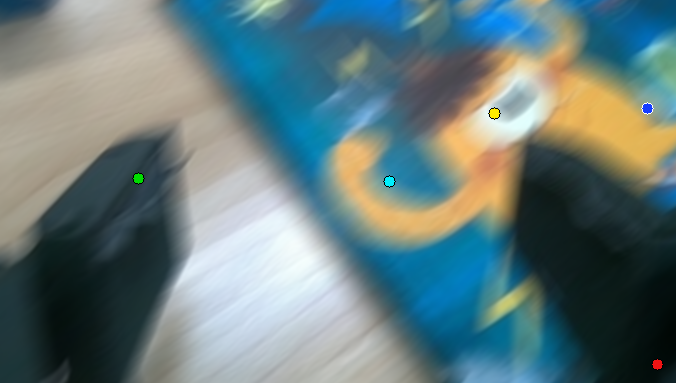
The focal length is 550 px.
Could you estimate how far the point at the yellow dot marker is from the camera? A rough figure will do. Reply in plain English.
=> Estimated at 162 mm.
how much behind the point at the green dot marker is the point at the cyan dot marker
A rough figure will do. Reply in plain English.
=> About 58 mm.
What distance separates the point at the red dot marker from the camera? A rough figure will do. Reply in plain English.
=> Around 79 mm.
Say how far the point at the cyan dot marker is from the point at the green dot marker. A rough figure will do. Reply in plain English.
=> Best guess: 73 mm.
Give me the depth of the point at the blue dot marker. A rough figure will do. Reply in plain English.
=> The point at the blue dot marker sits about 177 mm away.
